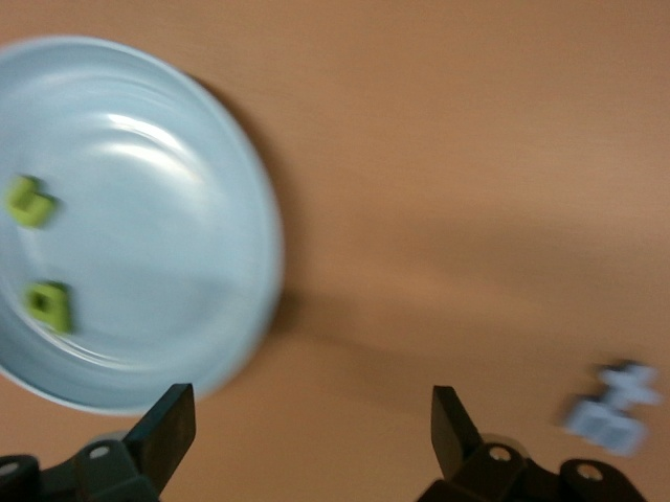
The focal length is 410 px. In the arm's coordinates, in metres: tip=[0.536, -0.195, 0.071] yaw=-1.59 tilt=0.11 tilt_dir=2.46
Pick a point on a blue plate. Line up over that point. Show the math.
Blue plate: at (161, 234)
Where the gripper would land: (329, 338)
Gap right in the image ≈ -0.094 m
Gap up in the image ≈ 0.063 m
Image right, in the arm's axes = (cos(yaw), sin(yaw)) = (cos(-1.59), sin(-1.59)) = (-0.019, -1.000)
Image up, in the arm's axes = (-sin(yaw), cos(yaw)) = (1.000, -0.019)
Move = gap right * image right + gap up * image up = -0.094 * (-0.019, -1.000) + 0.063 * (1.000, -0.019) = (0.065, 0.093) m
New position = tip + move = (0.536, -0.195) + (0.065, 0.093) = (0.601, -0.102) m
Distance to move = sqrt(0.065^2 + 0.093^2) = 0.113 m
Lined up already (within 0.02 m)? 0.113 >= 0.02, so no
